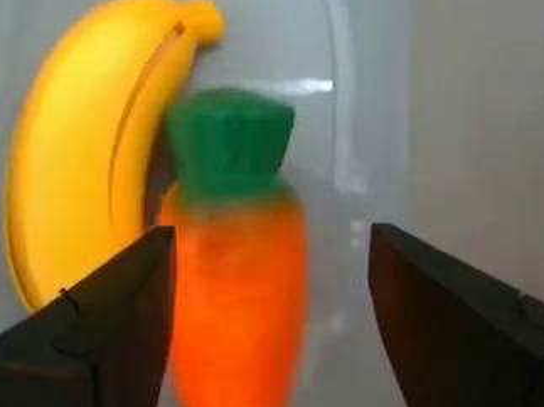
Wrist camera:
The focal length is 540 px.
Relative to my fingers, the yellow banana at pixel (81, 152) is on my left.
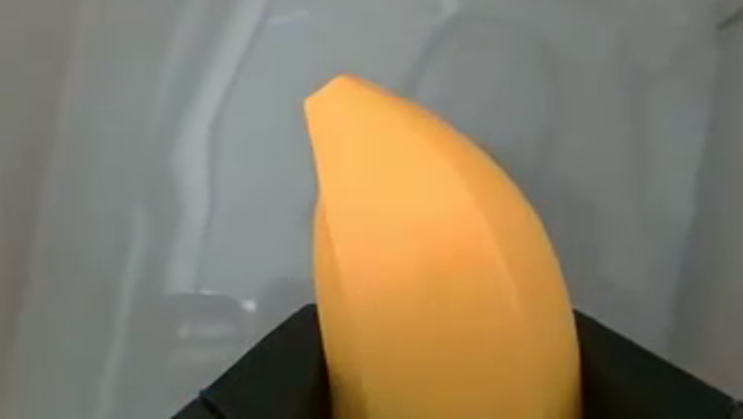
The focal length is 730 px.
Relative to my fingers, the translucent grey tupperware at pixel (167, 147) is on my left.
